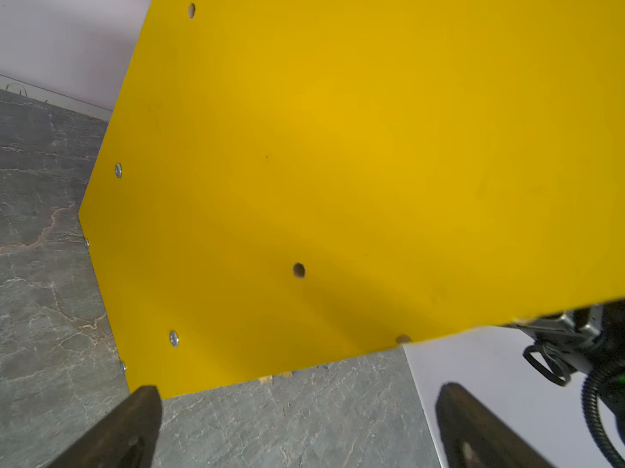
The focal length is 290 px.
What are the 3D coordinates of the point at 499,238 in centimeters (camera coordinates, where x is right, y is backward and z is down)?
(4.7, -7.6, 0.1)

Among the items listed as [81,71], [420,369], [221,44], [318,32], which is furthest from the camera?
[420,369]

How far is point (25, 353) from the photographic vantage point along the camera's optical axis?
0.232 meters

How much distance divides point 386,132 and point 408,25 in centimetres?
2.6

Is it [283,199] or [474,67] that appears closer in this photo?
[474,67]

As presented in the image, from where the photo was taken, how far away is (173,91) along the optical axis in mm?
156

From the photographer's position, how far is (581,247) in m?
0.068

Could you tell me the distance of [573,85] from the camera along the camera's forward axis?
65mm

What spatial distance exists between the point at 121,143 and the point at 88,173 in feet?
0.574

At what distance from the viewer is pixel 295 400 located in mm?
405

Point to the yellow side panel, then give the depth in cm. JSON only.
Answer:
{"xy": [366, 164], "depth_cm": 9.4}

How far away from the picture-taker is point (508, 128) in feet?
0.237

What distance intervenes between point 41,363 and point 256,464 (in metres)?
0.246

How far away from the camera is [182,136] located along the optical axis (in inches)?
6.17

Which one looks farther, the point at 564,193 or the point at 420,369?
the point at 420,369

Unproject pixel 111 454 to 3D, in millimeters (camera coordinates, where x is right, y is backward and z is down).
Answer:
(-50, -67, 51)

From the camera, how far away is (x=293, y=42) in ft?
0.343

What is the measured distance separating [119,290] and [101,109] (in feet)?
0.869
